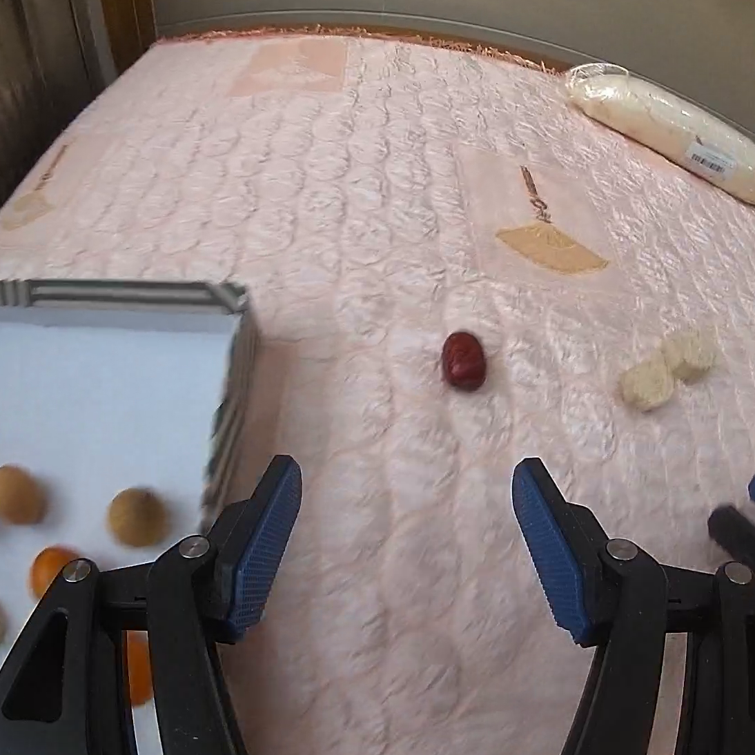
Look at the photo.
Suppose the tan fruit at (136, 513) and the red date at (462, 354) switched positions. On which side of the tan fruit at (136, 513) would the red date then be, left or right?
left
Suppose the tan fruit at (136, 513) is centered in the frame; which way should the camera turn to center the red date instead, right or left?
right
First claim: the tan fruit at (136, 513) is nearer the camera than the red date. Second claim: the red date is nearer the camera than the tan fruit at (136, 513). Which is true, the first claim or the second claim?
the first claim
Suppose both were swapped for identical balls at the same spots. Which ball would appear tinier, the tan fruit at (136, 513) or the red date?
the red date
